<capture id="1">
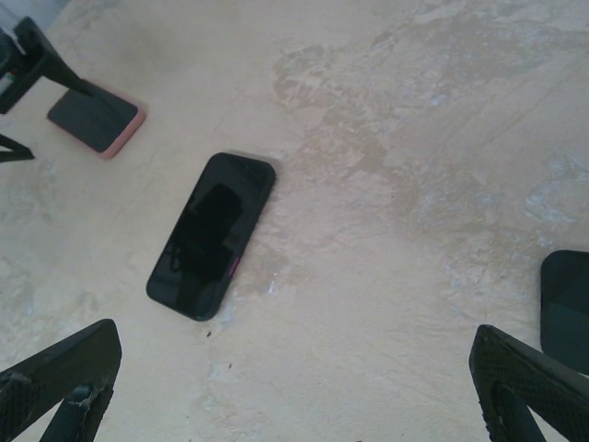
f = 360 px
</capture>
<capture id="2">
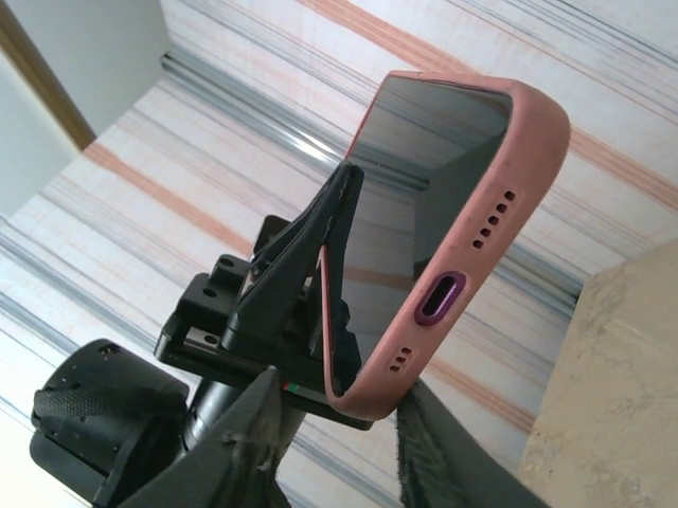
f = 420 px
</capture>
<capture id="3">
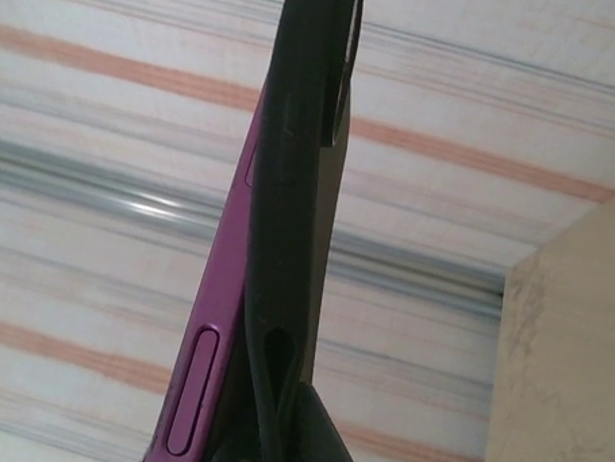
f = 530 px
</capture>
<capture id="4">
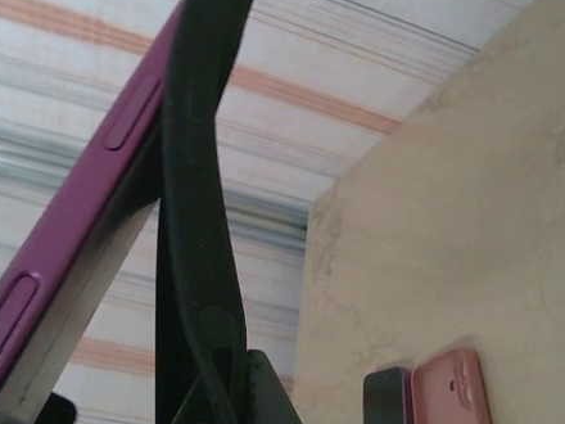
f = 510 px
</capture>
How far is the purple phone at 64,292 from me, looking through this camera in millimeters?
~81 millimetres
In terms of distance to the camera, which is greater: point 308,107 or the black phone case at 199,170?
point 308,107
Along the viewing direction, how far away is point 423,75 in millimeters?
~518 millimetres
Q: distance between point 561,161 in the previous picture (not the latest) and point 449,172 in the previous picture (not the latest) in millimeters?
~112 millimetres
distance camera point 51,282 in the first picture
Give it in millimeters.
~369 millimetres
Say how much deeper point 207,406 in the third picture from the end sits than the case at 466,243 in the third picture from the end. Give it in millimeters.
~119 millimetres
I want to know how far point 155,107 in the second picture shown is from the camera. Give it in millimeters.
~850 millimetres
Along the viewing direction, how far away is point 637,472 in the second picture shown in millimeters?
~430 millimetres
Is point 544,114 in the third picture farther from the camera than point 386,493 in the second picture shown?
no
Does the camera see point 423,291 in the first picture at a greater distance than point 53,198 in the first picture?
no
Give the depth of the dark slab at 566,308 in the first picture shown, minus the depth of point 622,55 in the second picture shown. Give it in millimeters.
-218 millimetres
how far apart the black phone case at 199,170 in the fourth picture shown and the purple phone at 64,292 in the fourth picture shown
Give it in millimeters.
~30 millimetres
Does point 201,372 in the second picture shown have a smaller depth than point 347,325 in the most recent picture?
yes
